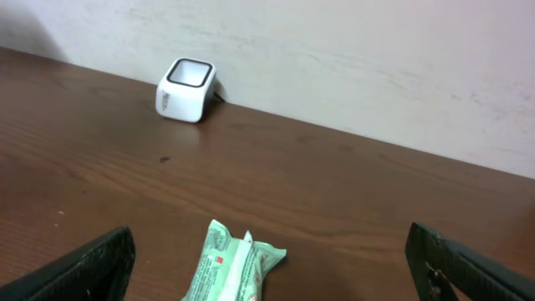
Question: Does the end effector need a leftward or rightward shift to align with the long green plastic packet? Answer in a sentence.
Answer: Relative to the end effector, the long green plastic packet falls on the left.

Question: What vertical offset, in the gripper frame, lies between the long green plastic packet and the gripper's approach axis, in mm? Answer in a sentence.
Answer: The vertical component of the long green plastic packet's offset from the gripper axis, in the wrist image, is 114 millimetres down.

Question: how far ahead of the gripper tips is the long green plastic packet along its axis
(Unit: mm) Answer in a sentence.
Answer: The long green plastic packet lies ahead of the gripper tips, along the gripper axis, by 100 millimetres.

